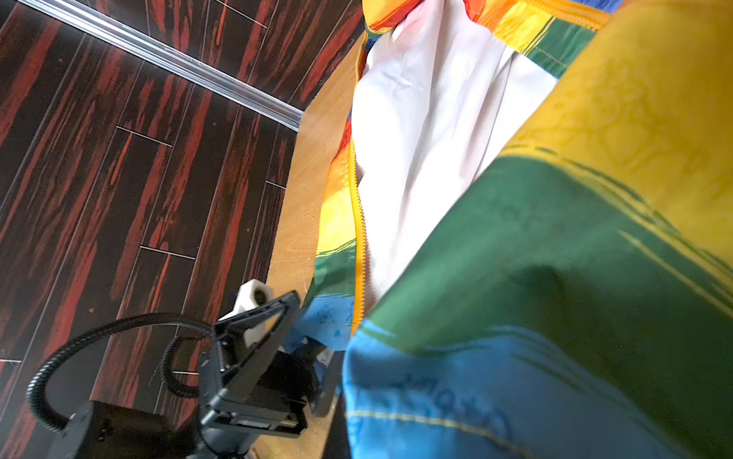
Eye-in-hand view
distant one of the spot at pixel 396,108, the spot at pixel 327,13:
spot at pixel 327,13
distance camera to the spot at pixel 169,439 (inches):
9.8
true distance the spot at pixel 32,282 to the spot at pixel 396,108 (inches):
28.7
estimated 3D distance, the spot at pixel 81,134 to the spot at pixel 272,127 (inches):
16.4
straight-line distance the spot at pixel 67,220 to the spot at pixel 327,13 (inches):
25.0
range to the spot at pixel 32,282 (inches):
22.3
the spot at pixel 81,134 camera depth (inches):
25.3
